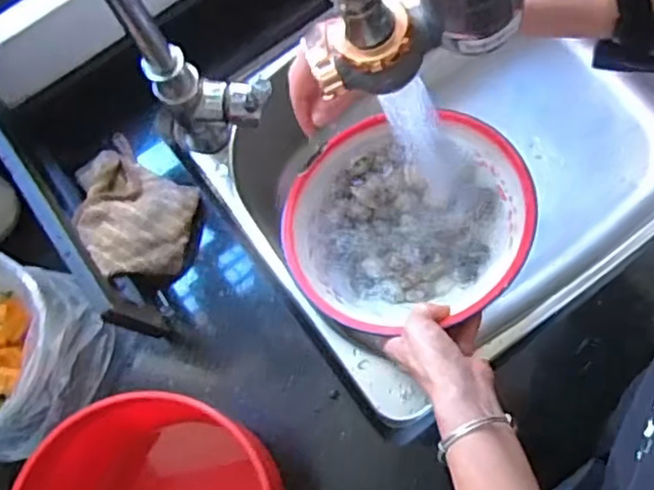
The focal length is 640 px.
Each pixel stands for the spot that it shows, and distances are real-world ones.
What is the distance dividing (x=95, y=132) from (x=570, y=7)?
21.36 inches

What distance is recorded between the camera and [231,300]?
0.641 m

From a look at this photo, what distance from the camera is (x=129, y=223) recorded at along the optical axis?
616mm

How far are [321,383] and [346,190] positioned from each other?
0.189m

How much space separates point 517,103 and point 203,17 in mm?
428

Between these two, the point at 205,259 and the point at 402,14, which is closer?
the point at 402,14

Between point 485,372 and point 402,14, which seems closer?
point 402,14

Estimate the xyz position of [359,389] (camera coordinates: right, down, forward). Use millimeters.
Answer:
(31, 137, 601)

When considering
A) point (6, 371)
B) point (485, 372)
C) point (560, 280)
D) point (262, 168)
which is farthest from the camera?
point (262, 168)

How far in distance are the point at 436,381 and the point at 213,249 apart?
289 mm

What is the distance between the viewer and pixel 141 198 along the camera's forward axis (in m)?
0.648

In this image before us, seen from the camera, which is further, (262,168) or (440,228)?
(262,168)

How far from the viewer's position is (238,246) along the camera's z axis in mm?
649

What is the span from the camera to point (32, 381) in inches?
22.01

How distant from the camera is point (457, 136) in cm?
60.6

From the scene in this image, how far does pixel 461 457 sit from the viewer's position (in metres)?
0.426

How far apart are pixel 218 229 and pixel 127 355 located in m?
0.148

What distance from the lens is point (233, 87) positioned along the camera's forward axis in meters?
0.632

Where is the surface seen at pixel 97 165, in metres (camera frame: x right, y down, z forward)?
(-0.226, -0.079, 0.669)

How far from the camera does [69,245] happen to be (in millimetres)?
529

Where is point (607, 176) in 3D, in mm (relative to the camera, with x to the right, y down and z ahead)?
(374, -91, 827)

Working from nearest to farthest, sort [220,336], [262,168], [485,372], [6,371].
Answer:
[485,372], [6,371], [220,336], [262,168]

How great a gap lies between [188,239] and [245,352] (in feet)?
0.400
